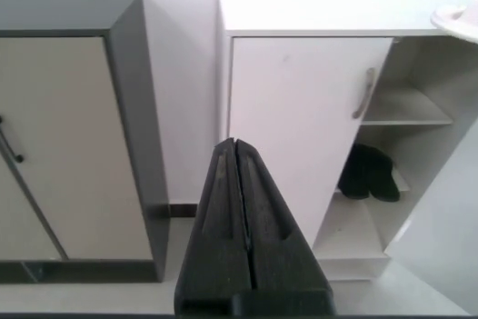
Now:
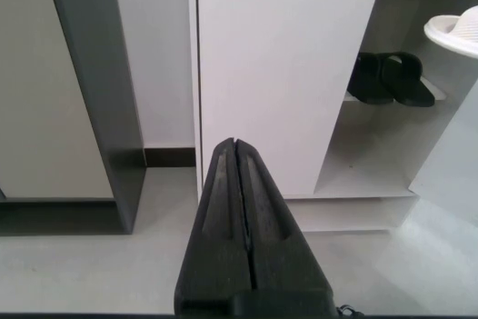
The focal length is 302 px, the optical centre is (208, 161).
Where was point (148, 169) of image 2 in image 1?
[172, 219]
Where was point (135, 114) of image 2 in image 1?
[165, 182]
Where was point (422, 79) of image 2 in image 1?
[393, 173]
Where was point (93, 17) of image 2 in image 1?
[146, 141]
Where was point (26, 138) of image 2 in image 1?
[93, 224]
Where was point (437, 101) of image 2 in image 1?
[403, 192]
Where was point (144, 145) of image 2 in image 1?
[170, 201]
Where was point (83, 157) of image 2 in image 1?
[133, 236]
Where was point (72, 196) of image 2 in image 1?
[120, 259]
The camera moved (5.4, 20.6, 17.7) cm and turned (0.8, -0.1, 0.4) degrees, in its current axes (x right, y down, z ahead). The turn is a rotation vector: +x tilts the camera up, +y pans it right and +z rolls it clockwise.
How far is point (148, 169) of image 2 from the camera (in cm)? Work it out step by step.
In image 1: (172, 219)
Lens distortion: small
Without the rotation = (172, 219) rotated by (-0.8, 0.1, -0.4) degrees = (173, 224)
Parallax in y = 224 - 169 = 55 px
Pixels from centre = 224 - 161 = 63 px
Depth = (focal length * move down - pixels from centre * move ahead) / parallax = (302 * 20.6 - 63 * 17.7) / 55 = (6221.2 - 1115.1) / 55 = 5106.1 / 55 = 92.8 cm
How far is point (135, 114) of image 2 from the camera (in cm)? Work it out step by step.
In image 1: (165, 182)
Lens distortion: small
Without the rotation = (165, 182) rotated by (-0.8, 0.1, -0.4) degrees = (166, 187)
Parallax in y = 187 - 114 = 73 px
Pixels from centre = 187 - 161 = 26 px
Depth = (focal length * move down - pixels from centre * move ahead) / parallax = (302 * 20.6 - 26 * 17.7) / 73 = (6221.2 - 460.2) / 73 = 5761 / 73 = 78.9 cm
